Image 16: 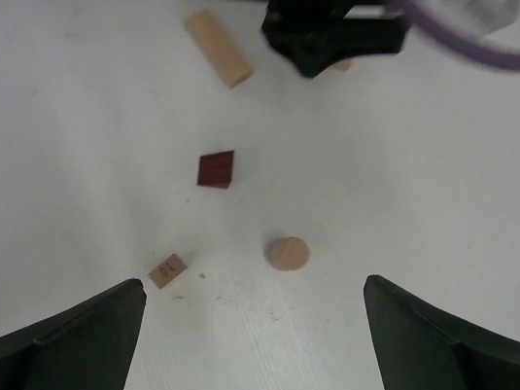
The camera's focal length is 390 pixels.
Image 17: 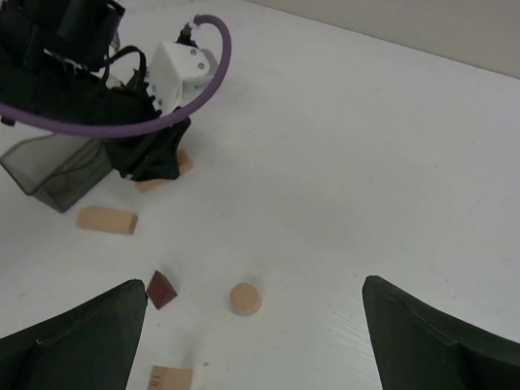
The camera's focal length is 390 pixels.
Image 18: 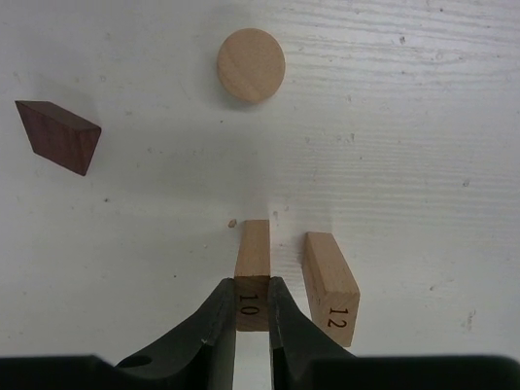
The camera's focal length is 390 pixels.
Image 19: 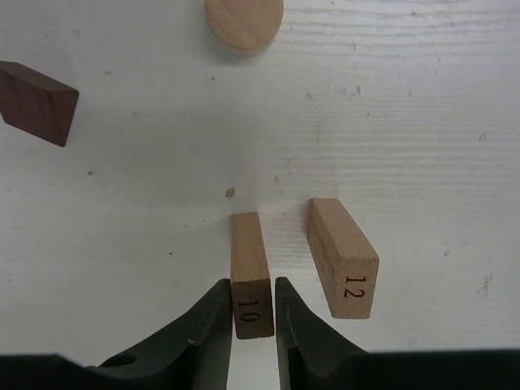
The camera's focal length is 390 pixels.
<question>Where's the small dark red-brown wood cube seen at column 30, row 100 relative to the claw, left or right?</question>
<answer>left</answer>
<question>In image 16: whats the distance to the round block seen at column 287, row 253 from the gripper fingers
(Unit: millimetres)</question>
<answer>190</answer>
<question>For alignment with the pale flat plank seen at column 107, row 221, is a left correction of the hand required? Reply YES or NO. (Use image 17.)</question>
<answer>YES.</answer>
